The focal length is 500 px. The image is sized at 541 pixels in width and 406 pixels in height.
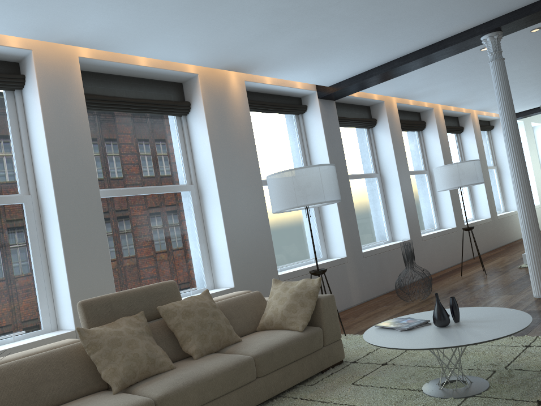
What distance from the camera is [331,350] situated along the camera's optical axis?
157 inches

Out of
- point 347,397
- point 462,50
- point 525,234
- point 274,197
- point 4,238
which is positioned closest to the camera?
point 347,397

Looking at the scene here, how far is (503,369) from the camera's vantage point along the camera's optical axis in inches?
129

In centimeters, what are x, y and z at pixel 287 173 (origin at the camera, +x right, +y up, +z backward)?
(16, 27, -469)

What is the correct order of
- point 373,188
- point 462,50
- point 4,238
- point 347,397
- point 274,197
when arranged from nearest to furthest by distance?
point 347,397 → point 4,238 → point 274,197 → point 462,50 → point 373,188

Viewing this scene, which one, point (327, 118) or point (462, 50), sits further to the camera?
point (327, 118)

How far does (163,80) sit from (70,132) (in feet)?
4.85

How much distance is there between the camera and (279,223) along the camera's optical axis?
6.48 meters

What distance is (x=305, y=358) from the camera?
3.77 meters

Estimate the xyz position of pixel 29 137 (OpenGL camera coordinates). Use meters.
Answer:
(-2.08, 0.57, -4.36)

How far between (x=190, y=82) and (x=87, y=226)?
2.10 meters

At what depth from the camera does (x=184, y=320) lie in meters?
3.62

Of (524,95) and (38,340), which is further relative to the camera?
(524,95)

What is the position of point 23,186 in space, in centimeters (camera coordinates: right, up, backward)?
(-210, 14, -430)

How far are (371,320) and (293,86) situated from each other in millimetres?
3133

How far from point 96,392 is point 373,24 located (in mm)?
3994

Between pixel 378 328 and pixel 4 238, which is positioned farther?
pixel 4 238

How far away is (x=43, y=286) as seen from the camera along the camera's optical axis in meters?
4.24

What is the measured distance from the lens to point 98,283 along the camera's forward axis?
4.25 meters

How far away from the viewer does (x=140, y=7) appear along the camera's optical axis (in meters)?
3.78

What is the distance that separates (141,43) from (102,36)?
0.38m

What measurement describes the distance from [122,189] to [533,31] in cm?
507

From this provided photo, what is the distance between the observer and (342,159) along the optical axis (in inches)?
281
